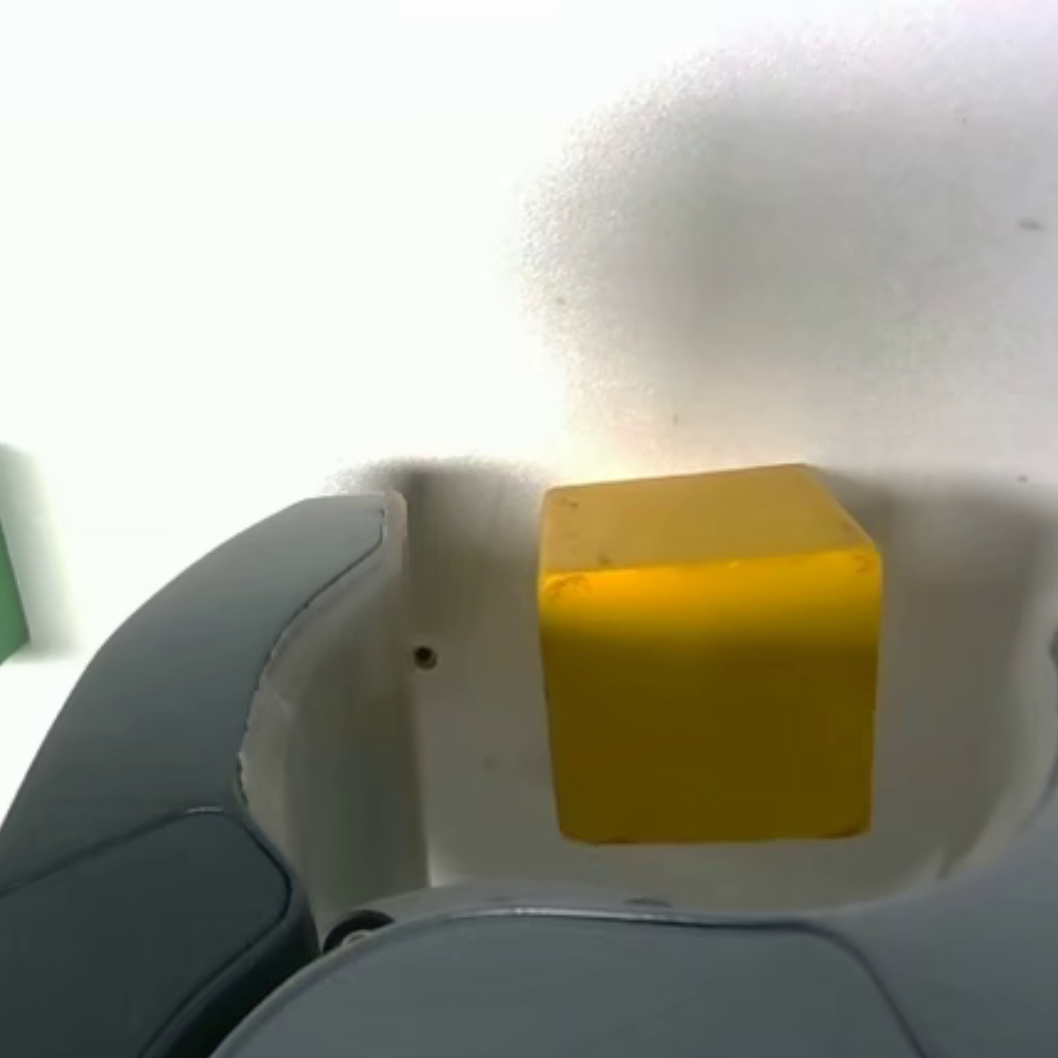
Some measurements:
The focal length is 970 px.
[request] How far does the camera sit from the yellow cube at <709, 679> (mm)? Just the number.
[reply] 116
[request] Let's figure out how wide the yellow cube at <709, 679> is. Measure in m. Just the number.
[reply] 0.040
